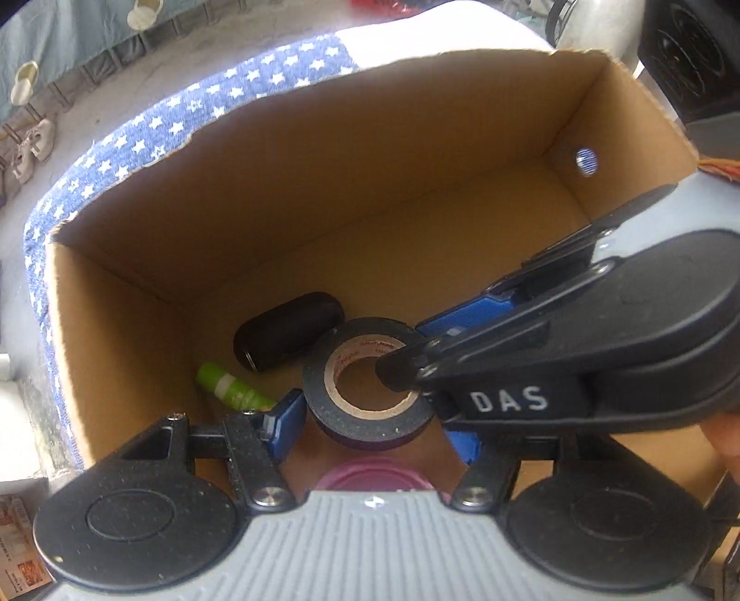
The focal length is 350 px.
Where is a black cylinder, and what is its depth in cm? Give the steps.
Pixel: (286, 334)
Edge pixels: (236, 358), (340, 304)
Apparent size = √((340 - 236)² + (358 - 304)²) = 117 px
Real size ≈ 6.5 cm
Depth = focal length · real size / apparent size = 350 · 6.5 / 117 = 19.4 cm
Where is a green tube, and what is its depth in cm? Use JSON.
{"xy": [231, 388], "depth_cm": 17.0}
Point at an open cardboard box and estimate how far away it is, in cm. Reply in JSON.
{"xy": [370, 162], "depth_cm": 16.0}
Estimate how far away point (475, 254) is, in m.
0.210
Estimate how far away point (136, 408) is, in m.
0.107
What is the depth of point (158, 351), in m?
0.146
